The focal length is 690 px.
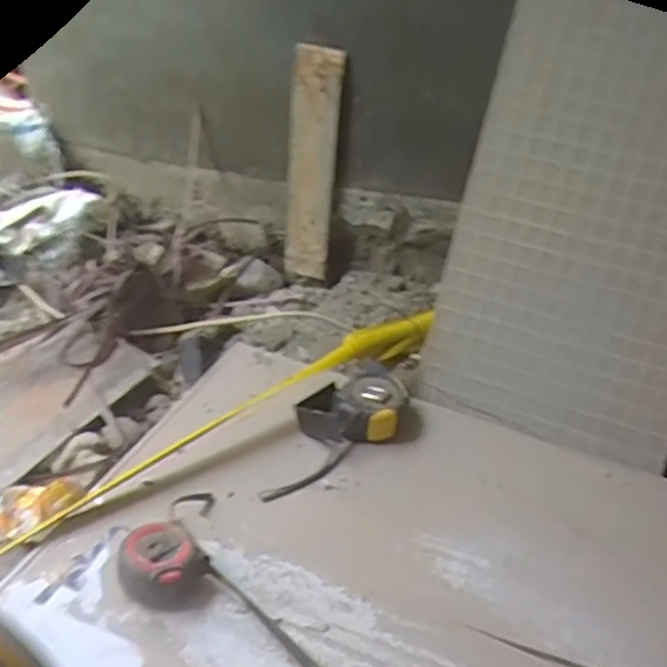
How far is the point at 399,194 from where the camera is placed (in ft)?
3.30

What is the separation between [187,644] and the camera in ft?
1.65

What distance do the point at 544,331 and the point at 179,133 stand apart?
2.126 feet

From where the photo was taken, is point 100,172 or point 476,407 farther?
point 100,172

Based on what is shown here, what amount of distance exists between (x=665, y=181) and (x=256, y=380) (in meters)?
0.49

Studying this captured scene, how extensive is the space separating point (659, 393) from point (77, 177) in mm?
950

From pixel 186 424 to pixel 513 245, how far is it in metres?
0.42

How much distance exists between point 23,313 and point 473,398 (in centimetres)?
64.6

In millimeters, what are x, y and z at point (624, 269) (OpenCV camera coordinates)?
(322, -71, 765)

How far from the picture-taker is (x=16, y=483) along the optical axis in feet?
2.51

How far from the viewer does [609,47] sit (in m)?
0.75

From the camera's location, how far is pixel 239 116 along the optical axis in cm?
104.6

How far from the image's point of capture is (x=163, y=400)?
0.91 meters

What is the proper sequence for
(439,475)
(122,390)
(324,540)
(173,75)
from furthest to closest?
(173,75)
(122,390)
(439,475)
(324,540)

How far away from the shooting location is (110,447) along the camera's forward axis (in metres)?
0.82

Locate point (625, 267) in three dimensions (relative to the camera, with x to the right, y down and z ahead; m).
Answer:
(0.322, -0.073, 0.764)

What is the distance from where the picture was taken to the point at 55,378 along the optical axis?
0.89 meters

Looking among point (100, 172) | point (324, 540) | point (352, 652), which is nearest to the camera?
point (352, 652)

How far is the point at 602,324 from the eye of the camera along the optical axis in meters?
0.78

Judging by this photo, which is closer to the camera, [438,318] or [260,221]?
[438,318]

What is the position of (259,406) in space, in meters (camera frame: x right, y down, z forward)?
(-0.081, 0.080, 0.755)

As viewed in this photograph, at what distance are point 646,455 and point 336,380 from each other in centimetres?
35.5

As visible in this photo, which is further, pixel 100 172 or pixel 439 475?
pixel 100 172
